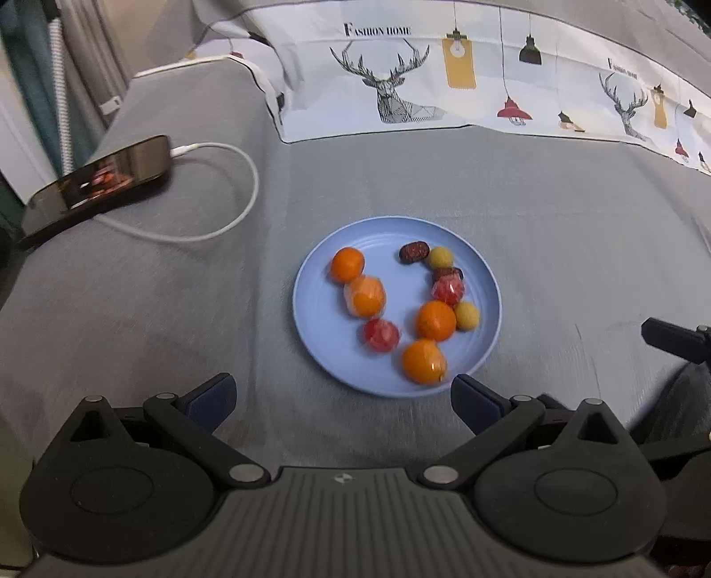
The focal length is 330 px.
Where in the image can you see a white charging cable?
[230,226]

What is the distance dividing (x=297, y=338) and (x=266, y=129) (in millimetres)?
308

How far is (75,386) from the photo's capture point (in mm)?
139

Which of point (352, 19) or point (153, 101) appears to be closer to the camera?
point (153, 101)

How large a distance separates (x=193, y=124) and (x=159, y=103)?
8.7cm

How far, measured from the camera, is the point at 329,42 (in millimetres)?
468

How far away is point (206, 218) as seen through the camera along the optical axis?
24.1cm

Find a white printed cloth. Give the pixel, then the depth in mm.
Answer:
(467,80), 510 mm

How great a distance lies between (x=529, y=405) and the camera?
0.281 feet

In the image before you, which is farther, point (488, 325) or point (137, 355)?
point (488, 325)

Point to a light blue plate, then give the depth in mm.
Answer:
(320, 284), 327 mm

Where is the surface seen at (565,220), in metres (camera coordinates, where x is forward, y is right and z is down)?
(0.376, 0.302, -0.105)

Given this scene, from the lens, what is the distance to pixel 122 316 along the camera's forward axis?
172mm

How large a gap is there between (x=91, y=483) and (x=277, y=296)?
292 millimetres

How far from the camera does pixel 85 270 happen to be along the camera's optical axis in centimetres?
17.5

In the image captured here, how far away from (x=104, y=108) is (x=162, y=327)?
68.9 cm

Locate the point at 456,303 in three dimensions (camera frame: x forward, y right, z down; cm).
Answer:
(29.6, 10.2, 0.7)

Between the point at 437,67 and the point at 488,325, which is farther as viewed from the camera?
the point at 437,67

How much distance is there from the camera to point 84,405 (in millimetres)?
74

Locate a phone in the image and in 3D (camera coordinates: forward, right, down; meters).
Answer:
[95, 182], at (0.203, -0.208, -0.094)

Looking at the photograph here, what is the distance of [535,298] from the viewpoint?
31.7cm
